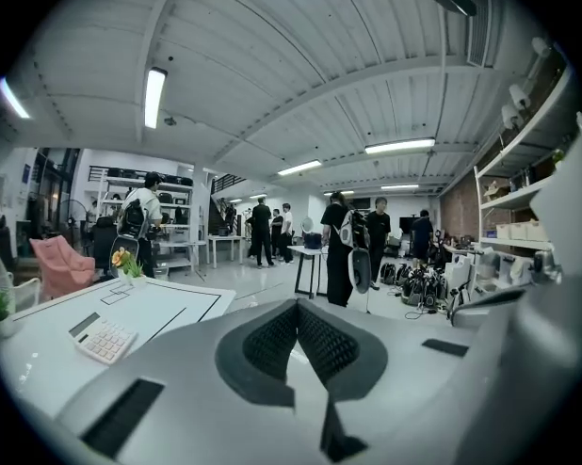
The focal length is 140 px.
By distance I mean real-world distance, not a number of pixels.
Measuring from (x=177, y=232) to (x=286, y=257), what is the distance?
2.84m

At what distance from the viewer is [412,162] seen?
2.76m

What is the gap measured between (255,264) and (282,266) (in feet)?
2.33

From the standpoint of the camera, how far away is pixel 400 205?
4.50 meters

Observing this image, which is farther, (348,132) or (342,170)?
(342,170)

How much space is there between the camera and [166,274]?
1.82 meters

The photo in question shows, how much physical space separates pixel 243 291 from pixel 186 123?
309.9 cm

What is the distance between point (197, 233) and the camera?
10.308ft

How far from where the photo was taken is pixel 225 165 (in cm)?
364.1

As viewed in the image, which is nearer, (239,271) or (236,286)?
(236,286)

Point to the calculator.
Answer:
[102,338]

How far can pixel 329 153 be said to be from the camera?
3.10m

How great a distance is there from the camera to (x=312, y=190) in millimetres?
5087

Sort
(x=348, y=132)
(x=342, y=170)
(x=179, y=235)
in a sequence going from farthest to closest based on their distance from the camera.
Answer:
(x=342, y=170) → (x=179, y=235) → (x=348, y=132)

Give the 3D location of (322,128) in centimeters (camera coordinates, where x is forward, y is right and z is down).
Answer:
(220.6, 56.8, -189.7)

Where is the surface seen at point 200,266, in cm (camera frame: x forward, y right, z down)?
(305.3, -219.0, 83.2)

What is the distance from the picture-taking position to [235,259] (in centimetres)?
402.1

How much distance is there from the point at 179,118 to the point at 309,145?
2.59 metres
